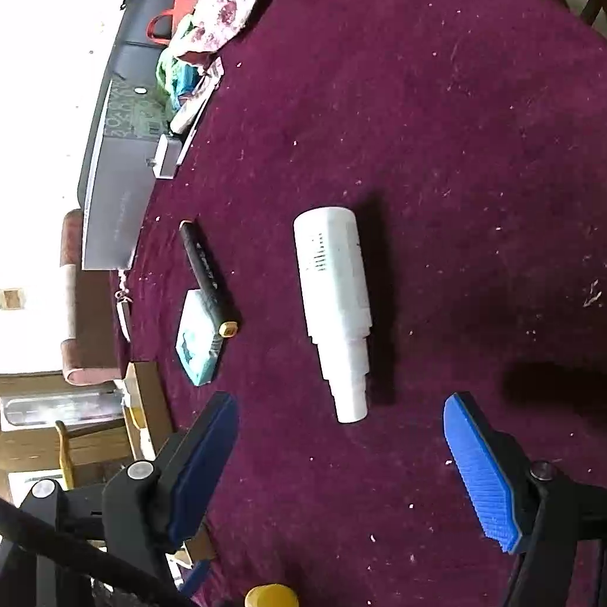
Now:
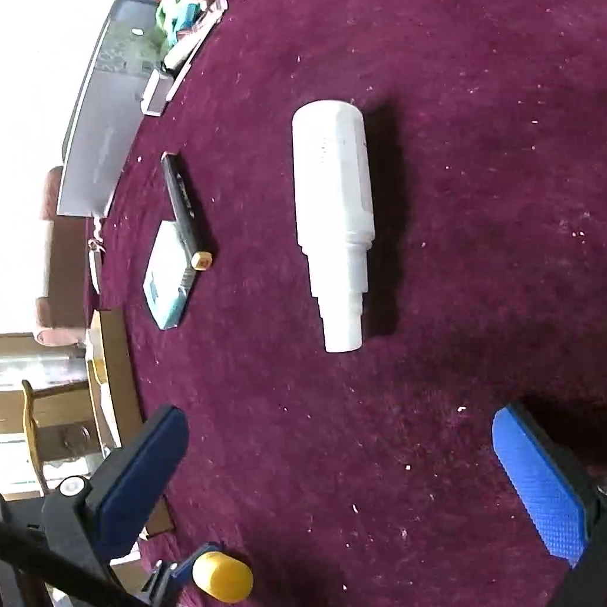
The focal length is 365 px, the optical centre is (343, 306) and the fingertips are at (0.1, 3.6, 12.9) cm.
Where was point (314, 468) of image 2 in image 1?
[340, 508]
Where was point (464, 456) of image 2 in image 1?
[455, 499]
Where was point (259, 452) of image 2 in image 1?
[294, 494]
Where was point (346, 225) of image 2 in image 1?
[344, 324]
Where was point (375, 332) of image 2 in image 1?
[379, 402]
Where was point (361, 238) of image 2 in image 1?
[358, 333]
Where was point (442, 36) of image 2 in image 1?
[417, 132]
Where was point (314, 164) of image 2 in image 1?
[315, 273]
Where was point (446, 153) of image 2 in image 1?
[425, 251]
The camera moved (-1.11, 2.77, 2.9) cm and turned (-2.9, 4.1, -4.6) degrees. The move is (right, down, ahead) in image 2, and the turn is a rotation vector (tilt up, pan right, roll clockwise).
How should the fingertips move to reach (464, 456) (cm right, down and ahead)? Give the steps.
In image 1: (455, 499)
Lens distortion: too large to triangulate
Estimated depth ≈ 11.7 cm
Right of the camera ≈ 4.3 cm
Down from the camera ≈ 5.3 cm
Offset = (right, down, depth) − fingertips = (4.3, 5.3, 11.7) − (0.1, 3.6, 12.9) = (4.2, 1.7, -1.2) cm
Would closing now pinch that exact spot? maybe
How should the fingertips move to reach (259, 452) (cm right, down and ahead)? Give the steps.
In image 1: (294, 494)
Lens distortion: too large to triangulate
Estimated depth ≈ 20.7 cm
Right of the camera ≈ -5.1 cm
Down from the camera ≈ 8.9 cm
Offset = (right, down, depth) − fingertips = (-5.1, 8.9, 20.7) − (0.1, 3.6, 12.9) = (-5.2, 5.3, 7.8) cm
Would closing now pinch that exact spot? no
